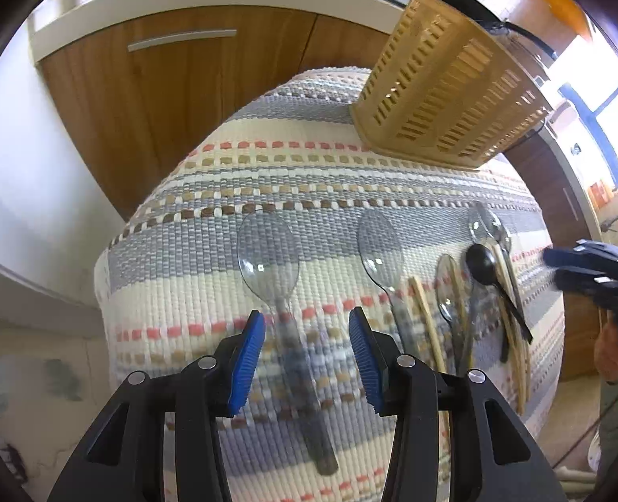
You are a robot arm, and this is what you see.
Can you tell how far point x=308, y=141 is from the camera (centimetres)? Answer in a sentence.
It's about 19.1 cm away.
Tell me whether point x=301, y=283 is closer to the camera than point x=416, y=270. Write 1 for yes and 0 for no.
1
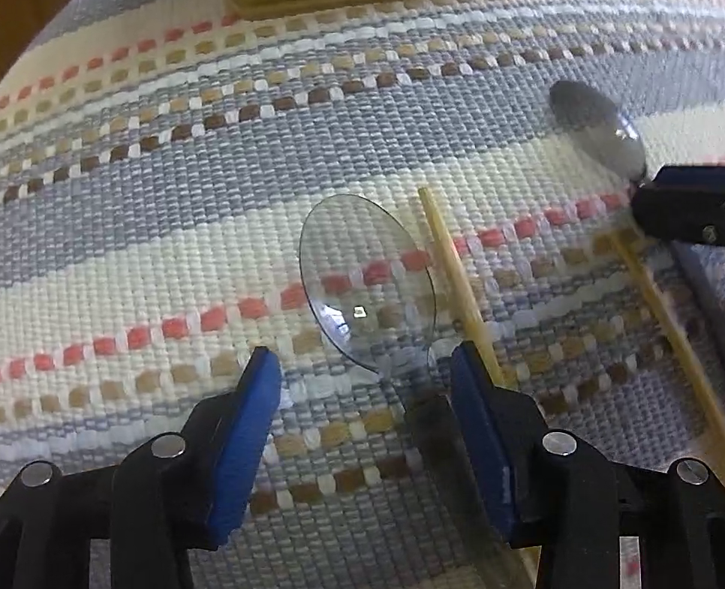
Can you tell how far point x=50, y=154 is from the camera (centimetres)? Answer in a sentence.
It's about 14.4 cm away.
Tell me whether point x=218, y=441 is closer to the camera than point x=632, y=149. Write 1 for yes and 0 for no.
1
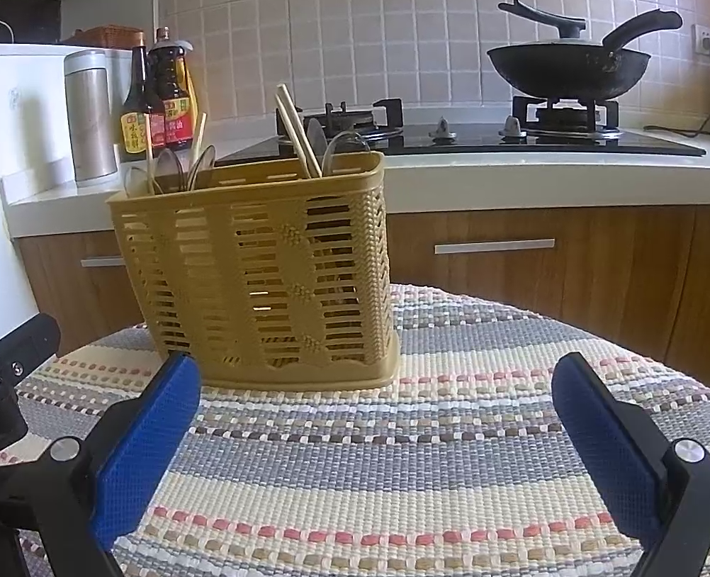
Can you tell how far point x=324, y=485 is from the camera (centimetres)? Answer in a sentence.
It's about 21.8 cm away.
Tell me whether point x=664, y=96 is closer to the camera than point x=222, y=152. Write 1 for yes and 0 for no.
0
